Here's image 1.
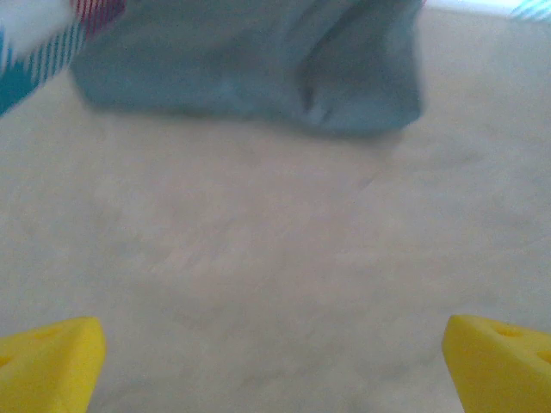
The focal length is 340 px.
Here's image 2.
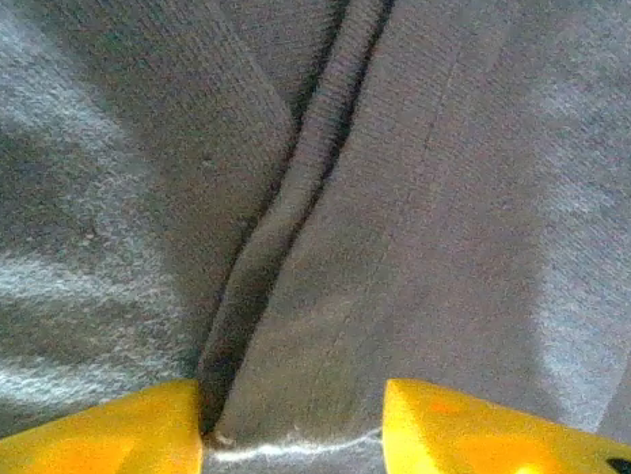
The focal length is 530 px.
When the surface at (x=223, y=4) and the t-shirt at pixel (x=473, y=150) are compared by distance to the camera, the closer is the surface at (x=223, y=4).
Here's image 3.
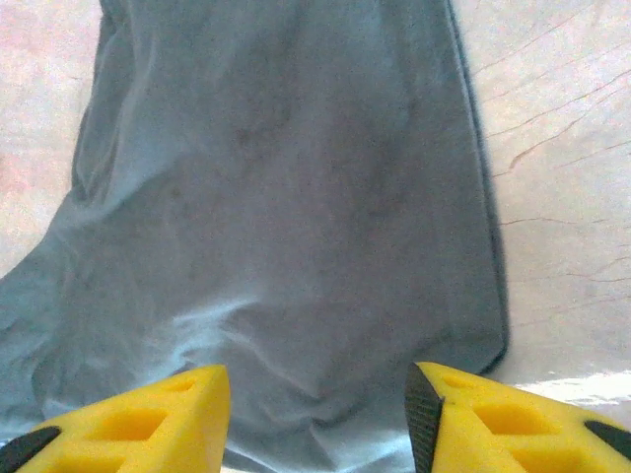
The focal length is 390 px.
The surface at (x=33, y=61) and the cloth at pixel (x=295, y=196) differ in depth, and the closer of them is the cloth at pixel (x=295, y=196).
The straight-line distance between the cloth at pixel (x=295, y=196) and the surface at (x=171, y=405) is 15.7 centimeters.
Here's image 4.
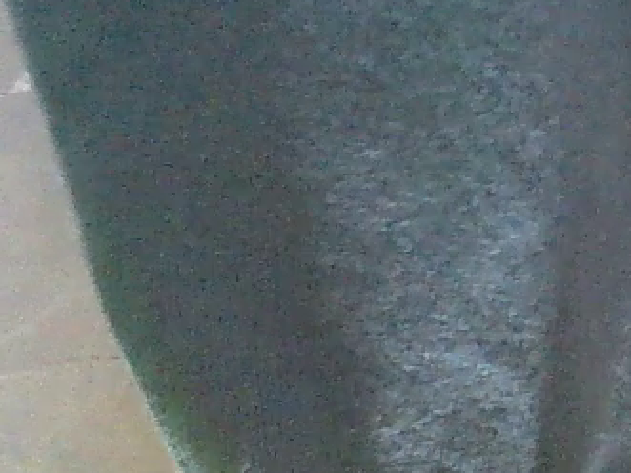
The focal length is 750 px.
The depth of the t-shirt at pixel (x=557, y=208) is 7.0 centimeters.
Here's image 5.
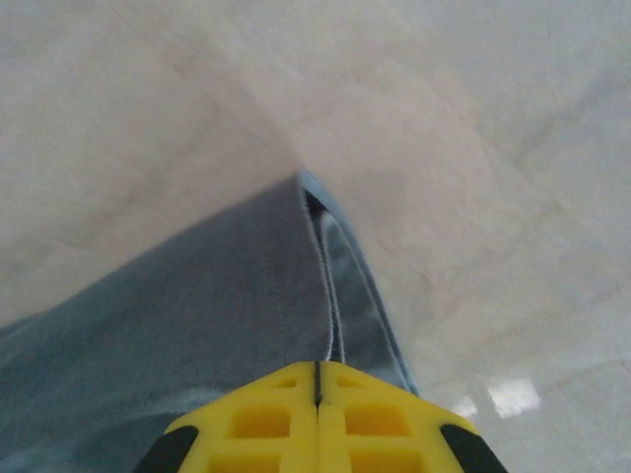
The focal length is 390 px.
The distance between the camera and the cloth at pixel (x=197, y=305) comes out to 15.7 centimeters.
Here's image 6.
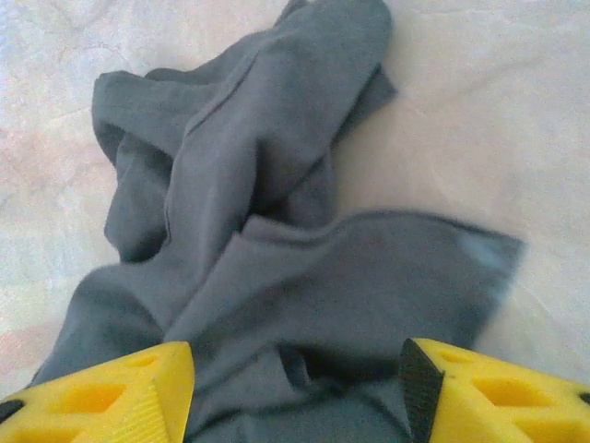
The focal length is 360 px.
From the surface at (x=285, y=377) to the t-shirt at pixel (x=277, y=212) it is 6.3 centimeters.
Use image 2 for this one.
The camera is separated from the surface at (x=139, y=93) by 6.9 centimeters.
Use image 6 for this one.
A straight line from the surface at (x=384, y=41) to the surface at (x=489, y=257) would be 9.2 centimeters long.
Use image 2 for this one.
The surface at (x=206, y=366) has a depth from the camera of 9.5 centimeters.
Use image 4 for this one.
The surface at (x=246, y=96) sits 7.0 centimeters from the camera.
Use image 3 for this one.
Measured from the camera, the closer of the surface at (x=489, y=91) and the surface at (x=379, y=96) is the surface at (x=489, y=91).
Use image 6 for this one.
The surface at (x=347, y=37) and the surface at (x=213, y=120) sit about 6.1 centimeters from each other.
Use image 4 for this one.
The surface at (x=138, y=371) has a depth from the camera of 8.0 centimeters.
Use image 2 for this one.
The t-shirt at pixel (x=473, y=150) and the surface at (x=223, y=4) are 5.3 centimeters apart.
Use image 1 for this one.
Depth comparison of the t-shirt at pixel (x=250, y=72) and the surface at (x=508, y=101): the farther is the surface at (x=508, y=101).
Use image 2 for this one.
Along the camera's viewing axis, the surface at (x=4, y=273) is 7.3 centimeters out.
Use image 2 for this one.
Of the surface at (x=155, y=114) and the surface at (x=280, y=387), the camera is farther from the surface at (x=280, y=387).
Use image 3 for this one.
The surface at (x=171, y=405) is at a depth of 7.0 centimeters.
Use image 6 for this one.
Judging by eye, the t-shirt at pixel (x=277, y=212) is 15.0 centimeters from the camera.
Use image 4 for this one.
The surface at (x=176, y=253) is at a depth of 7.5 centimeters.
